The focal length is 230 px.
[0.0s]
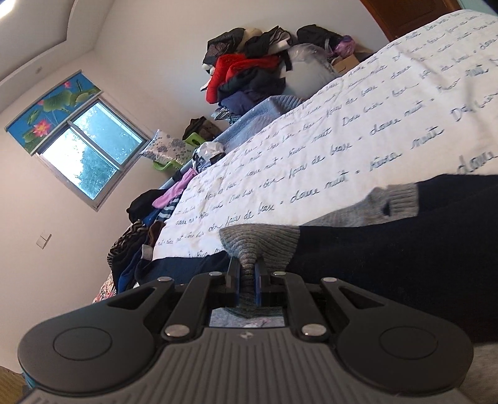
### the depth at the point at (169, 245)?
About 62.4 centimetres

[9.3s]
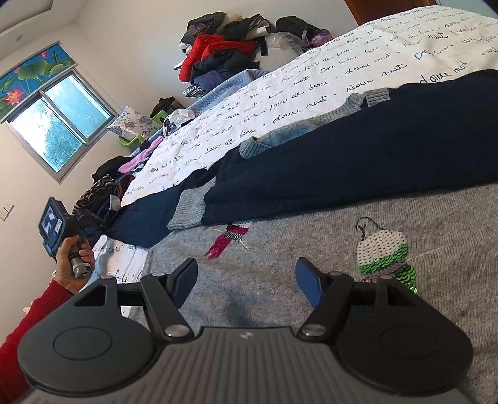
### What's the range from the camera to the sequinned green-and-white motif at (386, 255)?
About 12.1 centimetres

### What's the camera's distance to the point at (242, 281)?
About 17.8 centimetres

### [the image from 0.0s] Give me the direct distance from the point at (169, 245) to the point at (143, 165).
About 217.4 centimetres

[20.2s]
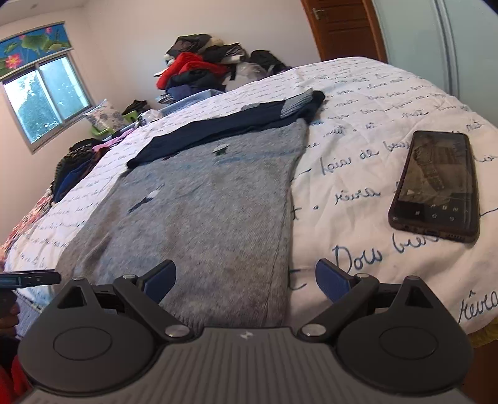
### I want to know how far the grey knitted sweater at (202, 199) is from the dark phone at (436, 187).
About 24.5 centimetres

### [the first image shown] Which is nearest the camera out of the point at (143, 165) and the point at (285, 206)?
The point at (285, 206)

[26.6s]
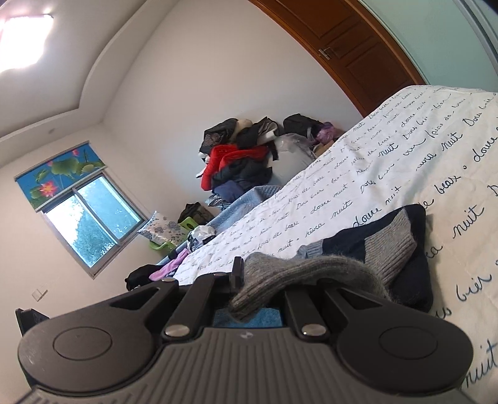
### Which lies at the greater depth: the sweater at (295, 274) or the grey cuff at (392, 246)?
The grey cuff

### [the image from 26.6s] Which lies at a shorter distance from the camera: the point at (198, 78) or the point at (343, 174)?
The point at (343, 174)

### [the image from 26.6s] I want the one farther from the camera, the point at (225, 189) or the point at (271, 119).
The point at (271, 119)

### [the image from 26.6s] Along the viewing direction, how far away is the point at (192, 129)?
About 267.8 centimetres

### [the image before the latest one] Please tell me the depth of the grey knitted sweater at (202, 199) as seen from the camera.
About 27.3 centimetres

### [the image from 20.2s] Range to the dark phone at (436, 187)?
About 14.5 centimetres

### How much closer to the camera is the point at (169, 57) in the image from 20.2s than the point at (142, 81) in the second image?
46.5 centimetres

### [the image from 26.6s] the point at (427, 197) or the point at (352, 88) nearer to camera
The point at (427, 197)

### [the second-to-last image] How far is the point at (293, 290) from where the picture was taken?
About 15.2 centimetres

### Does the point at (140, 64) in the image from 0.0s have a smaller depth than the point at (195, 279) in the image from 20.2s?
No

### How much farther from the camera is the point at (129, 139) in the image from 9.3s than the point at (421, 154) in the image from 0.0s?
201.6 centimetres

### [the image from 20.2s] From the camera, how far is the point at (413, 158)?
About 18.5 centimetres

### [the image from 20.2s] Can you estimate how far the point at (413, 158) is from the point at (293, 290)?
About 17.4 centimetres

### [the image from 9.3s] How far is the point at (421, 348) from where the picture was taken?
About 3.9 centimetres

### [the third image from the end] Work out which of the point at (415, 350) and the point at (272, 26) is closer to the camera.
The point at (415, 350)

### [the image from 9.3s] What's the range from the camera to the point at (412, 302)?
About 6.1 centimetres

